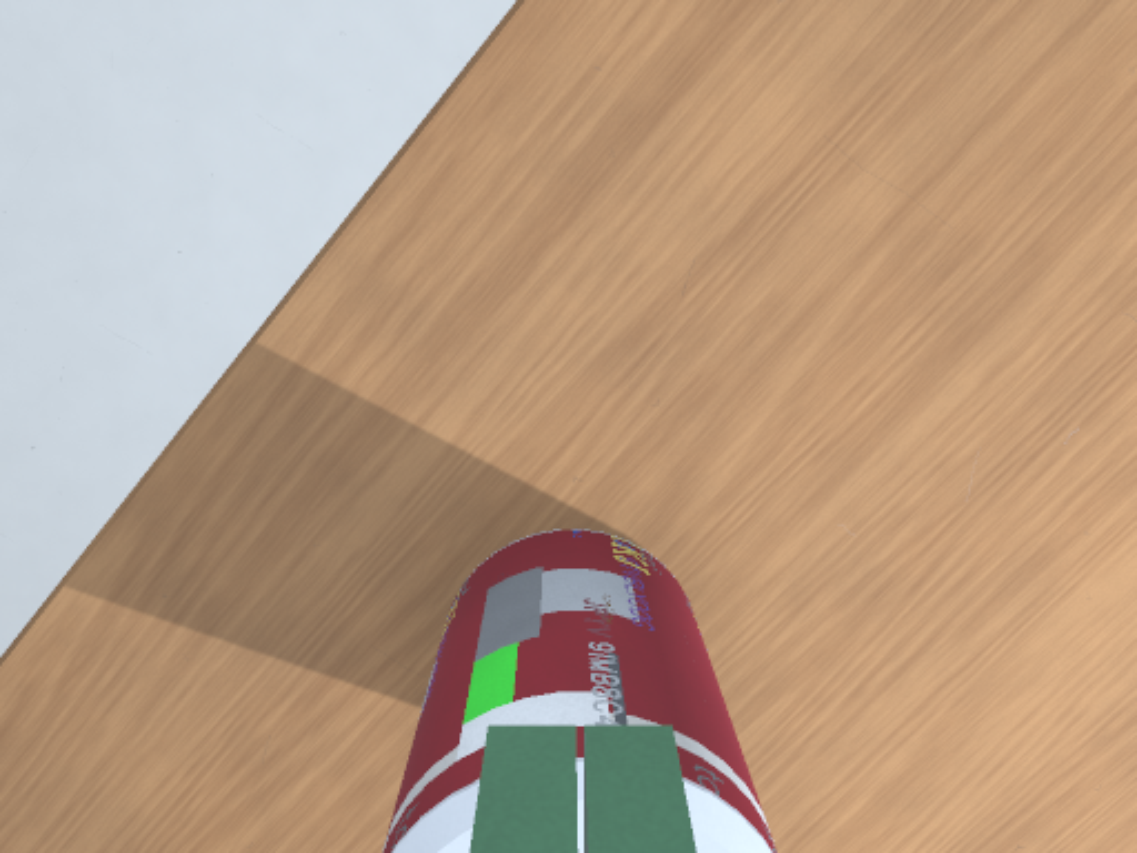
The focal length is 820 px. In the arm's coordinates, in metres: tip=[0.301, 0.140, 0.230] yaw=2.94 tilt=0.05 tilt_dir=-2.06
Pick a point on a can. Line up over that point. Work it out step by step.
Can: pixel (578, 665)
Going straight down, the gripper lands at: (565, 445)
Offset right in the picture ≈ 0.002 m
Offset up in the picture ≈ -0.023 m
Picture right, in the arm's axes = (cos(yaw), sin(yaw)) = (cos(2.94), sin(2.94)) = (-0.980, 0.200)
Picture up, in the arm's axes = (-sin(yaw), cos(yaw)) = (-0.200, -0.980)
Move = offset right × picture right + offset up × picture up = 0.002 × (-0.980, 0.200) + (-0.023) × (-0.200, -0.980) = (0.003, 0.023) m
Goal = tip + move = (0.301, 0.140) + (0.003, 0.023) = (0.304, 0.163) m
Distance to move = √(0.003² + 0.023²) = 0.023 m
Lined up to begin with (within 0.02 m)? 0.023 ≥ 0.02, so no
